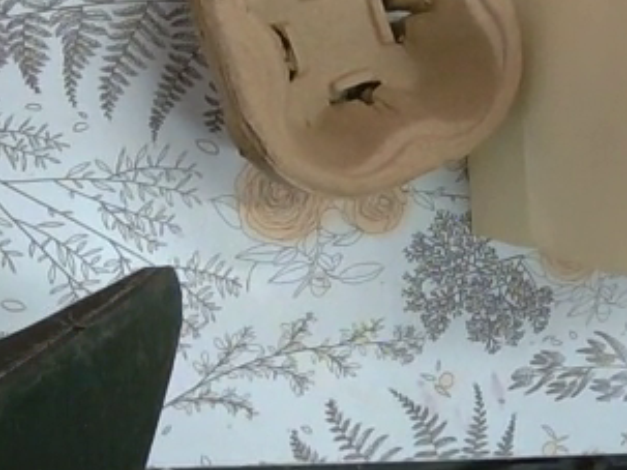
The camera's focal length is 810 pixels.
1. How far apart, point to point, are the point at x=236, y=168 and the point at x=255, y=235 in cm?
About 2.8cm.
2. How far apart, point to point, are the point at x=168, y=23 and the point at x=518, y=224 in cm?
About 15.7cm.
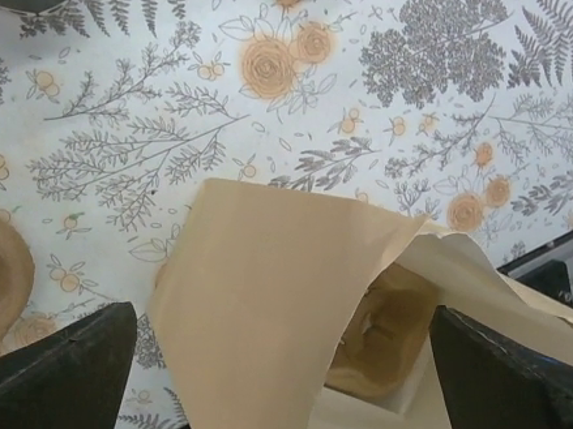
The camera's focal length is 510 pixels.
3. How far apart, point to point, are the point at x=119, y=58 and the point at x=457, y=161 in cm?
About 29.0cm.
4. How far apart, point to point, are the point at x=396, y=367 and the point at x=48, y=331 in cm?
About 26.6cm.
